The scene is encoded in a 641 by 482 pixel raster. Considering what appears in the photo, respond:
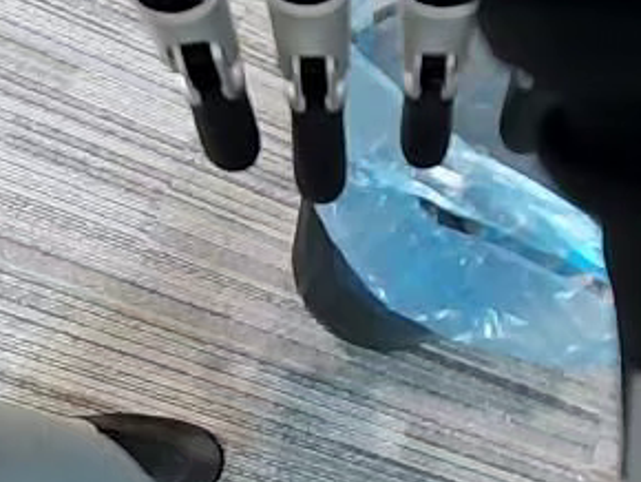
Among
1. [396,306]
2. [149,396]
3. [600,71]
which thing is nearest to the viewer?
[600,71]

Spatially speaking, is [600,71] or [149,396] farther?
[149,396]

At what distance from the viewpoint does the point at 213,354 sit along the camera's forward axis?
0.566 meters

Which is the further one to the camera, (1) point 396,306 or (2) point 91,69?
(2) point 91,69

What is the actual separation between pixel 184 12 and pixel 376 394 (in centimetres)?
50.1

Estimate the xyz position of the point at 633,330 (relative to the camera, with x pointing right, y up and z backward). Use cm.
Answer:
(2.8, -0.8, -5.6)

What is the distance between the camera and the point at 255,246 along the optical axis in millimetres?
599

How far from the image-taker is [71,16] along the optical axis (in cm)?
63.2

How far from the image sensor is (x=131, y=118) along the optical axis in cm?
61.4

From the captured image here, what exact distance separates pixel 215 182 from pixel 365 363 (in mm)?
209

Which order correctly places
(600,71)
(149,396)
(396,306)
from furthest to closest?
1. (149,396)
2. (396,306)
3. (600,71)

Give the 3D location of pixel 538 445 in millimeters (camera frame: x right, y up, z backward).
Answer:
(205, -191, -593)

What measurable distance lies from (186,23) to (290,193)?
49.9 centimetres

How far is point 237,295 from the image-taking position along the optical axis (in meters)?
0.584

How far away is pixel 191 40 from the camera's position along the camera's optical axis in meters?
0.127

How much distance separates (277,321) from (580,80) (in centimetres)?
54.3

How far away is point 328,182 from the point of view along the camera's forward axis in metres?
0.186

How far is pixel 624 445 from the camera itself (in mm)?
64

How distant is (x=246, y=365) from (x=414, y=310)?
262mm

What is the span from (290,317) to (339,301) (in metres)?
0.085

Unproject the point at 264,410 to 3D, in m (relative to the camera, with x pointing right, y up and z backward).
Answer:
(-0.047, -0.144, -0.561)

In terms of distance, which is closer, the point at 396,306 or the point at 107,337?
the point at 396,306

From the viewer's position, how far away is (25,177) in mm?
582
